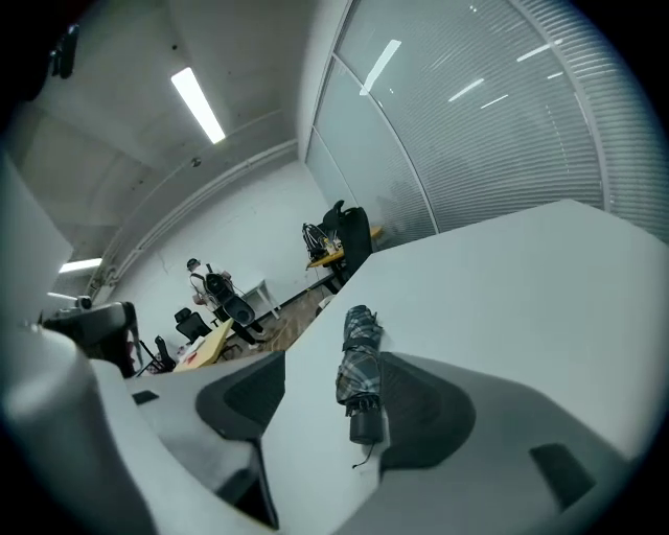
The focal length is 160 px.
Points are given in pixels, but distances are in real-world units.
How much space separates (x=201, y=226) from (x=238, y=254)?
1034mm

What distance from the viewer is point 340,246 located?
1582mm

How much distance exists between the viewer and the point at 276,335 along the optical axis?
2.28m

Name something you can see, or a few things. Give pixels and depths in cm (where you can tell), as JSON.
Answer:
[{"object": "table", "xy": [523, 271]}, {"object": "umbrella", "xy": [359, 361], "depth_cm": 20.5}]

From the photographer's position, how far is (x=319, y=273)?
3.25m

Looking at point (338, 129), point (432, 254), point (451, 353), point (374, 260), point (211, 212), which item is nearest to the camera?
point (451, 353)

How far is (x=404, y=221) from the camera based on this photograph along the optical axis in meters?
1.40

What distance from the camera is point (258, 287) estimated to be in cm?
282.0

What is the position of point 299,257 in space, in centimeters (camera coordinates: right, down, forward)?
(-72.3, -28.5, 318.9)

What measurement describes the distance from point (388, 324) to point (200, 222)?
383.1 cm

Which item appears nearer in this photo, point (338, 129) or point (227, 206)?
point (338, 129)

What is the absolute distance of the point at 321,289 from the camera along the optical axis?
10.032 feet

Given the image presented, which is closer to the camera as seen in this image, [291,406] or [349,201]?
[291,406]

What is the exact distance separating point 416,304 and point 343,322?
198 millimetres

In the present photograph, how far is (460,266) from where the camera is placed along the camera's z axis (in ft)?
1.17

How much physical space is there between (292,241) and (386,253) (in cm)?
264.0

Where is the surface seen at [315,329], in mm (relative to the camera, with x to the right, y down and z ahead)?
(-59, 176, 460)

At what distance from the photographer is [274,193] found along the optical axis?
2858 millimetres
